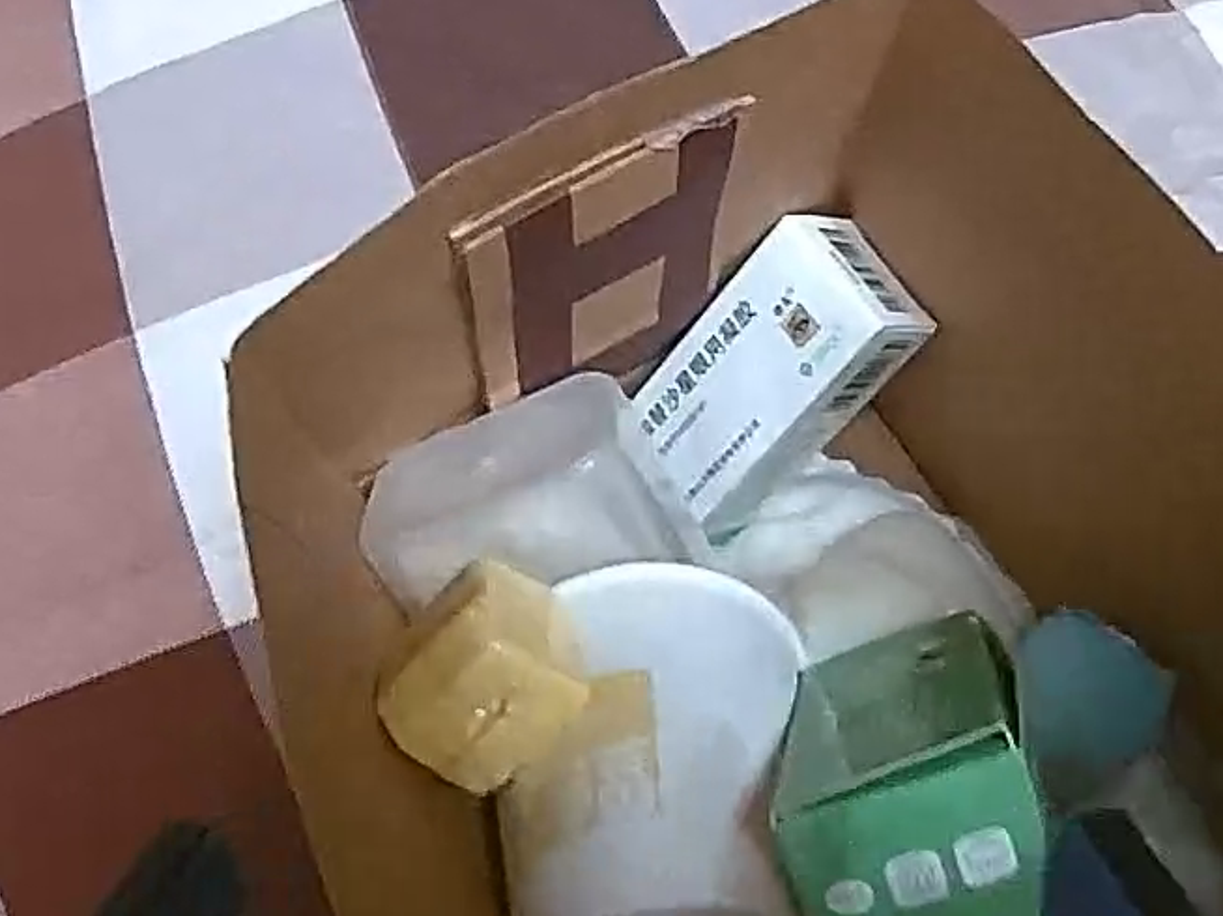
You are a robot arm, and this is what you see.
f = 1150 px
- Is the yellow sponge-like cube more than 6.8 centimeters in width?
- no
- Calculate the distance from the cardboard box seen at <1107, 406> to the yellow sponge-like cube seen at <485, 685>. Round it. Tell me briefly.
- About 14 centimeters apart.
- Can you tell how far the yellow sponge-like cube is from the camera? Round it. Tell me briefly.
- It's 21 centimeters away.
